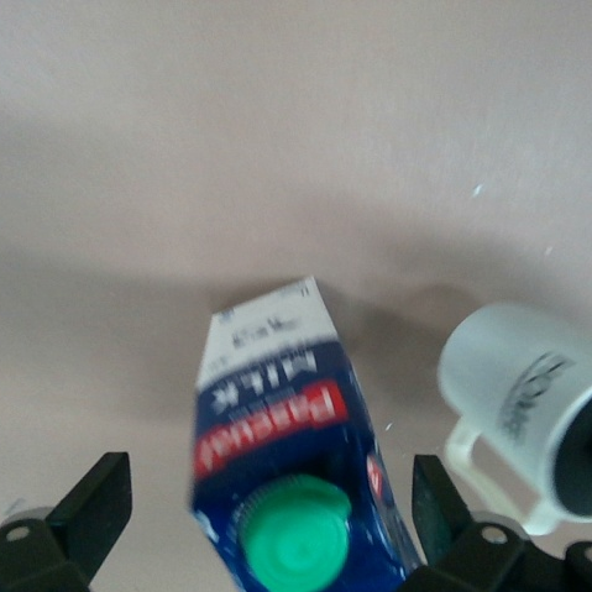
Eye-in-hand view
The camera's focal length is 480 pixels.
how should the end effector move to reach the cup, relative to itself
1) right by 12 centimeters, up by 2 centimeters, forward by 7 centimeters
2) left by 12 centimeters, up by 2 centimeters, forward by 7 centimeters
1
